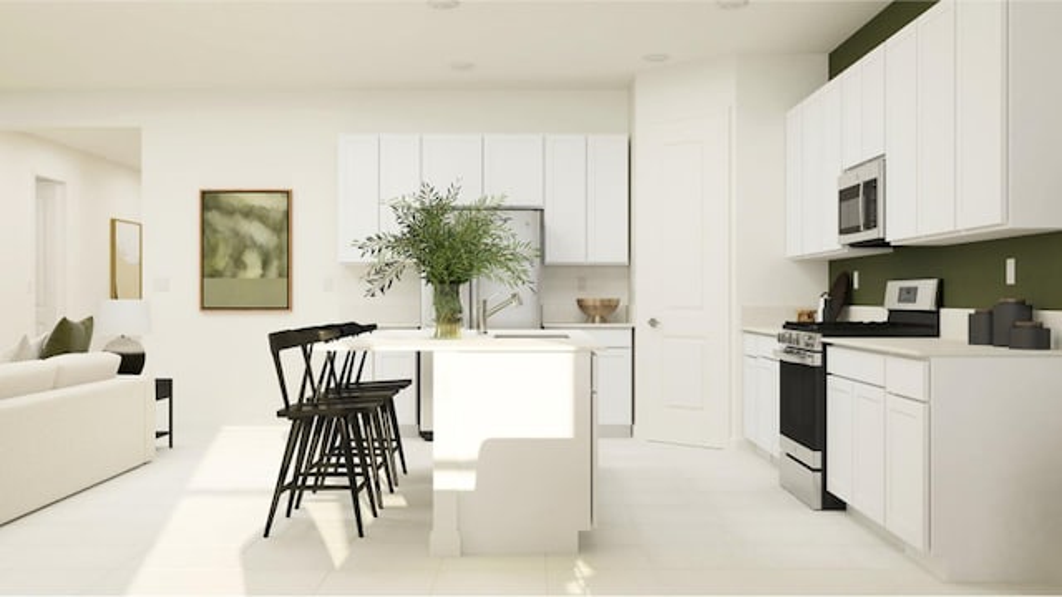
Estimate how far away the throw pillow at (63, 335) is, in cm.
519.9
